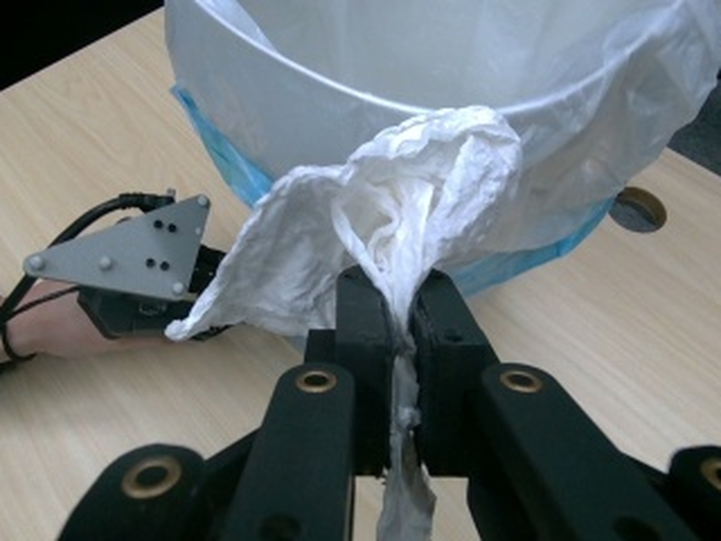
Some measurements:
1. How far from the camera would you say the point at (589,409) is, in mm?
Approx. 342 millimeters
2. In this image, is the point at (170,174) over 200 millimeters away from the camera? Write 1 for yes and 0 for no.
1
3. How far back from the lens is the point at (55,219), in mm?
Approx. 426 millimeters
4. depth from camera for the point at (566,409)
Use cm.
Approx. 6.5 centimeters
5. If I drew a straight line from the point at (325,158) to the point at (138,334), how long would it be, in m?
Approx. 0.187 meters
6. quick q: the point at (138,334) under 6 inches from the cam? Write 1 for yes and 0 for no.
0
